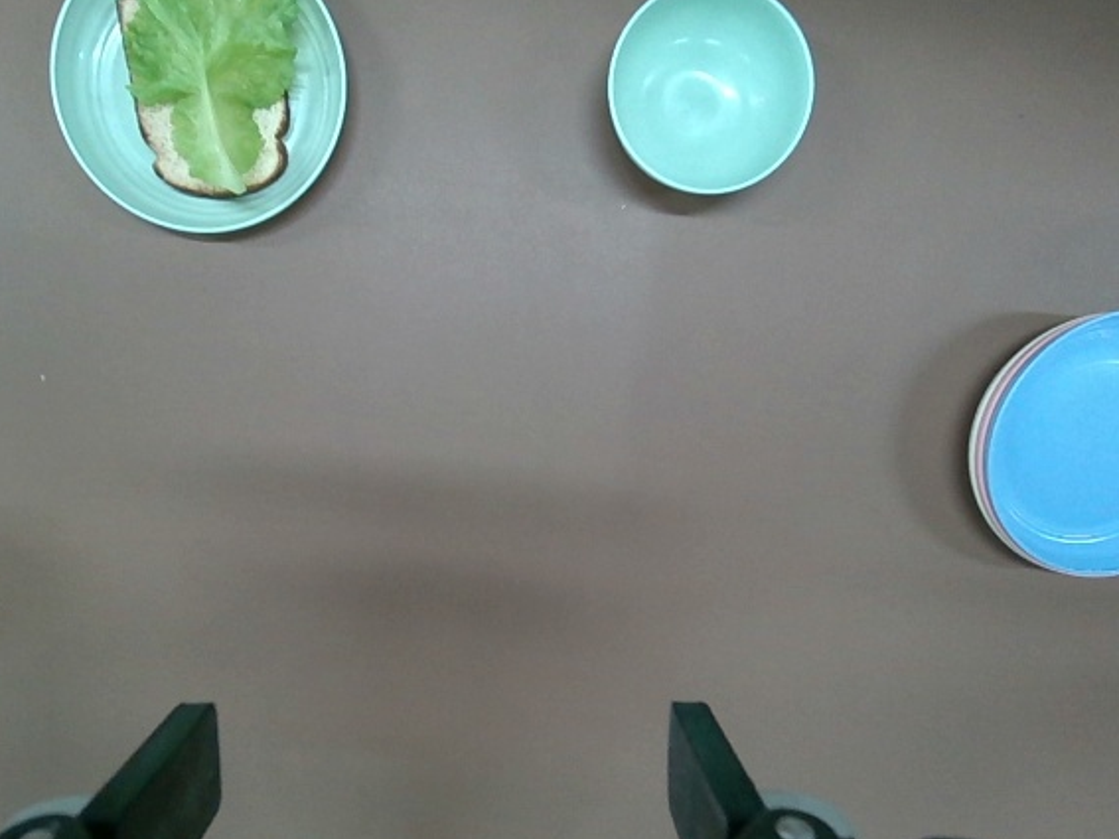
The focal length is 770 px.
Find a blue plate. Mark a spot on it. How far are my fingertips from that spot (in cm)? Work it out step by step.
Where the fingertips would meet: at (445, 720), depth ≈ 16.4 cm
Blue plate: at (1060, 445), depth ≈ 56.3 cm
Ahead = object depth - fingertip depth = 56.3 - 16.4 = 39.9 cm
Right of the fingertips ≈ 43.1 cm
Down from the fingertips ≈ -5.2 cm
Distance = √(ahead² + right² + down²) = √(39.9² + 43.1² + (-5.2)²) = 59.0 cm
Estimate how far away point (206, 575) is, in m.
0.582
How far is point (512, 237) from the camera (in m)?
0.551
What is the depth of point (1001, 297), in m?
0.561
